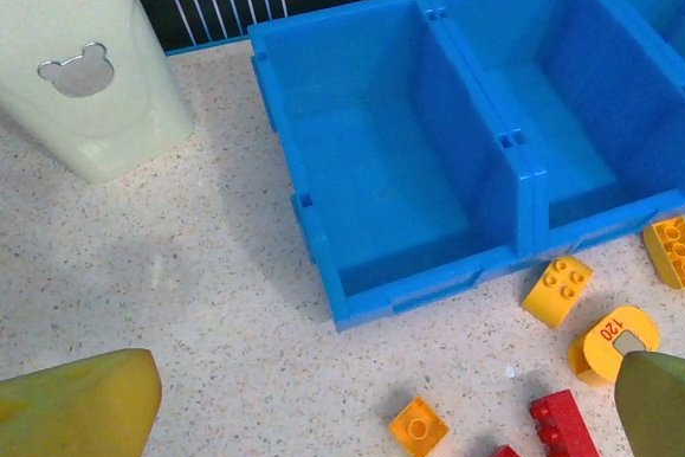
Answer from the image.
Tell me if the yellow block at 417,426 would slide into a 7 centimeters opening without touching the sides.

yes

